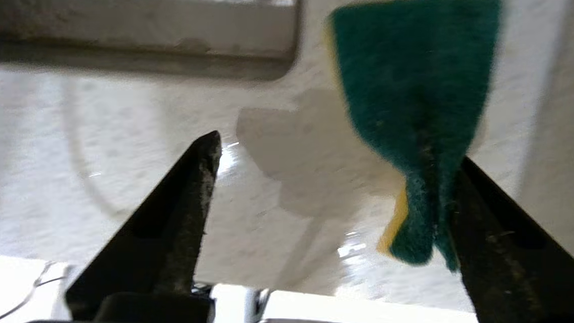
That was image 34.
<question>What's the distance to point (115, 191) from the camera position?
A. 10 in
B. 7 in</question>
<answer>B.</answer>
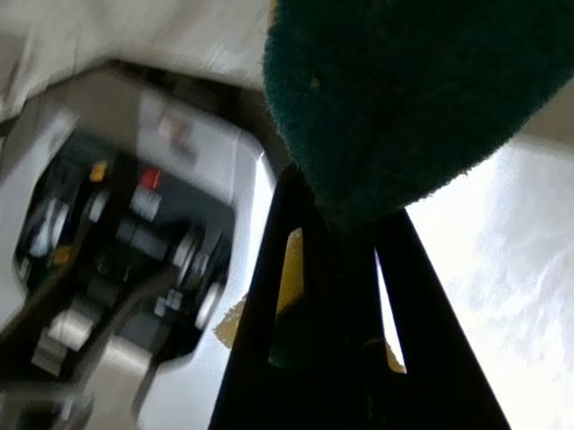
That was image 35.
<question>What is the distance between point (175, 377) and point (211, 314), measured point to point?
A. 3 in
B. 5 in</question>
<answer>B.</answer>
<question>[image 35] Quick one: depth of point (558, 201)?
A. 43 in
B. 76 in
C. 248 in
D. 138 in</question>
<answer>A.</answer>
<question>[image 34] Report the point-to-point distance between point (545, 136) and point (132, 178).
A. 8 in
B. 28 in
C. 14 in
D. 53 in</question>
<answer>A.</answer>
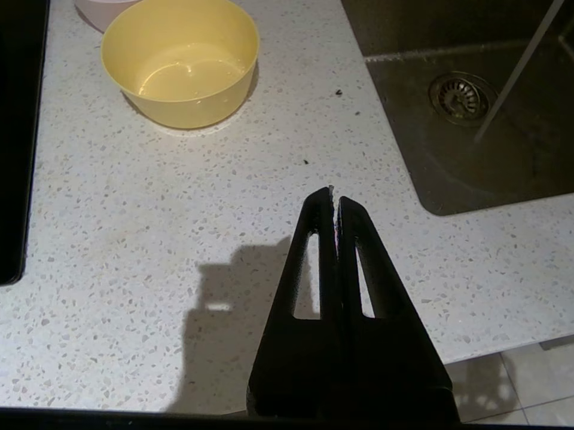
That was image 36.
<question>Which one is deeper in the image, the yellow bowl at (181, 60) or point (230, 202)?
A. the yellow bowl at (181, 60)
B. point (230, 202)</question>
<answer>A.</answer>
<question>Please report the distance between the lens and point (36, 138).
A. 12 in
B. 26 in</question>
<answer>A.</answer>
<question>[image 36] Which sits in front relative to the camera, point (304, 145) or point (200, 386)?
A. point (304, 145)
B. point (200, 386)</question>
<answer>B.</answer>
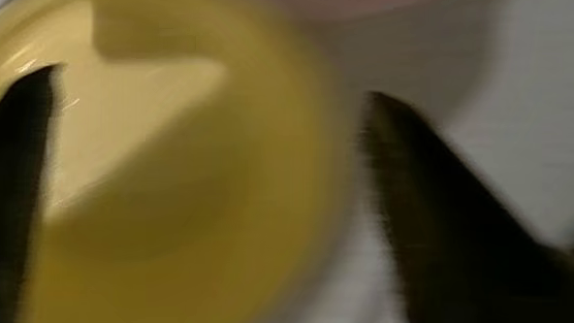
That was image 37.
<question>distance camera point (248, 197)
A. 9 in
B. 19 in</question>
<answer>A.</answer>
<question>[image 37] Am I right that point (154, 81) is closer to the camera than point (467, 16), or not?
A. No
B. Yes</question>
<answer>B.</answer>
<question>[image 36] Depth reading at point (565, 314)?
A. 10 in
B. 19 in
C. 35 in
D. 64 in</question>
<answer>A.</answer>
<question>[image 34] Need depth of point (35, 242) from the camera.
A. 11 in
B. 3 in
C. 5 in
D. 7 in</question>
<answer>D.</answer>
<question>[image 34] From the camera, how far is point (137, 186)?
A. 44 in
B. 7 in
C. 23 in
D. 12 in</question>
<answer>B.</answer>
